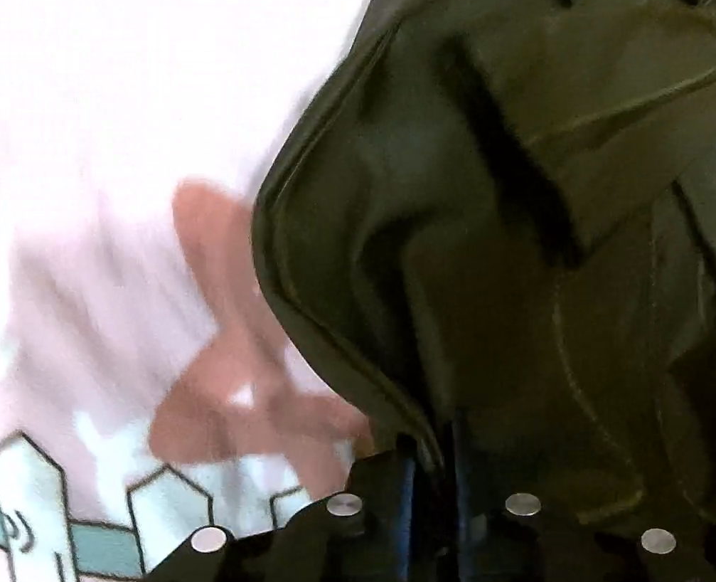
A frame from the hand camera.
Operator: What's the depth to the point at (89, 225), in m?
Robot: Depth: 0.161 metres.
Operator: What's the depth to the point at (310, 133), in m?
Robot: Depth: 0.177 metres.
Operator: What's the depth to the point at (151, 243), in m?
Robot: Depth: 0.172 metres.
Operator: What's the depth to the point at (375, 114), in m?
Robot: Depth: 0.194 metres.
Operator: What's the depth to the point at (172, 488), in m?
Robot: Depth: 0.167 metres.
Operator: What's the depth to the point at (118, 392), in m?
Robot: Depth: 0.162 metres.
